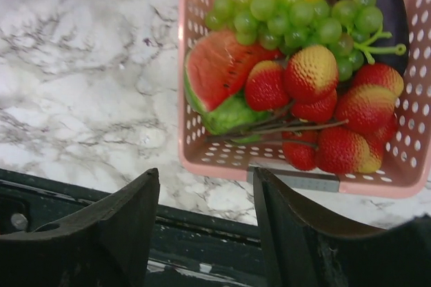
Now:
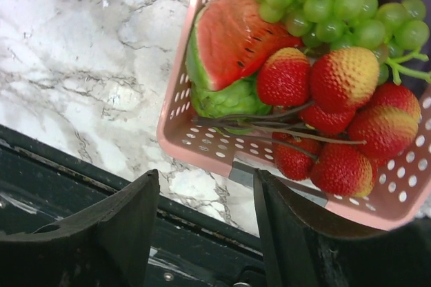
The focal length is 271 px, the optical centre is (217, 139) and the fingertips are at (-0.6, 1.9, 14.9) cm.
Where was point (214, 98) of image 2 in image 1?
[217, 118]
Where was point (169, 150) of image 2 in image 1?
[192, 169]
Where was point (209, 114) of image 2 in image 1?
[218, 132]
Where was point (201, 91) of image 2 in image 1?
[206, 115]
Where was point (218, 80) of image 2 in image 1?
[210, 103]
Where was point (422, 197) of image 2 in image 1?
[428, 159]
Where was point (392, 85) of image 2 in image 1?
[369, 66]
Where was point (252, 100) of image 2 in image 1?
[248, 111]
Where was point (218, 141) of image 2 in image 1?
[234, 153]
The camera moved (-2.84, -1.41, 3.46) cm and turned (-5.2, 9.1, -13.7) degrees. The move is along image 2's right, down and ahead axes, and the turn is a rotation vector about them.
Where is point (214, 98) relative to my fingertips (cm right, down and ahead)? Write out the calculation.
In image 1: (217, 118)
Lens distortion: small
With the camera's turn undone = (217, 118) rotated by (5.2, -9.1, 13.7) degrees = (182, 88)
Shift in x = 182 − 214 = -32 px
Pixels from centre = 182 − 217 = -35 px
Depth = (focal length × move right − pixels from centre × move ahead) ÷ shift = (271 × (-2.84) − (-35) × 3.46) ÷ (-32) = (-769.64 − (-121.1)) ÷ (-32) = -648.54 ÷ (-32) = 20.3 cm
Right of the camera = (x − centre x) × depth ÷ focal length = (214 − 217) × 20.3 ÷ 271 = -0.2 cm
Down from the camera = (y − centre y) × depth ÷ focal length = (98 − 139) × 20.3 ÷ 271 = -3.1 cm
From the fingertips = (right, down, depth) − fingertips = (-0.2, -3.1, 20.3) − (-0.6, 1.9, 14.9) = (0.4, -5.0, 5.4) cm
Would closing now pinch that exact spot? no
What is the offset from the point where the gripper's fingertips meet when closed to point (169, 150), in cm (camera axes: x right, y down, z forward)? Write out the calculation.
In image 1: (192, 169)
Lens distortion: small
With the camera's turn undone = (192, 169) rotated by (5.2, -9.1, 13.7) degrees = (145, 133)
Shift in x = 145 − 169 = -24 px
Pixels from centre = 145 − 217 = -72 px
Depth = (focal length × move right − pixels from centre × move ahead) ÷ shift = (271 × (-2.84) − (-72) × 3.46) ÷ (-24) = (-769.64 − (-249.12)) ÷ (-24) = -520.52 ÷ (-24) = 21.7 cm
Right of the camera = (x − centre x) × depth ÷ focal length = (169 − 217) × 21.7 ÷ 271 = -3.8 cm
Down from the camera = (y − centre y) × depth ÷ focal length = (150 − 139) × 21.7 ÷ 271 = 0.9 cm
From the fingertips = (right, down, depth) − fingertips = (-3.8, 0.9, 21.7) − (-0.6, 1.9, 14.9) = (-3.2, -1.0, 6.8) cm
Would closing now pinch that exact spot? no
